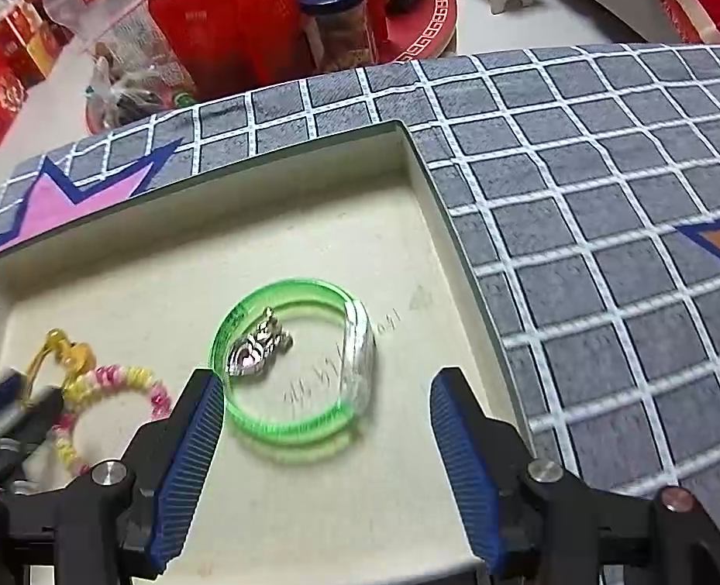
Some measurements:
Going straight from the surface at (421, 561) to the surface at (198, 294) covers 6.8 in.
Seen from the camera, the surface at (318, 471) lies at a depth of 7.3 in.
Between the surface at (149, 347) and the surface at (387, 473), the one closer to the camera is the surface at (387, 473).
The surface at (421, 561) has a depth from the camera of 6.4 in.
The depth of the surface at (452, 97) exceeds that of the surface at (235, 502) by 4.6 in.
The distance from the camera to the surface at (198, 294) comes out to 9.6 in.
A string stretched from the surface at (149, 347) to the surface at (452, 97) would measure 9.7 in.
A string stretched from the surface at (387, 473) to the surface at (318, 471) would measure 1.1 in.
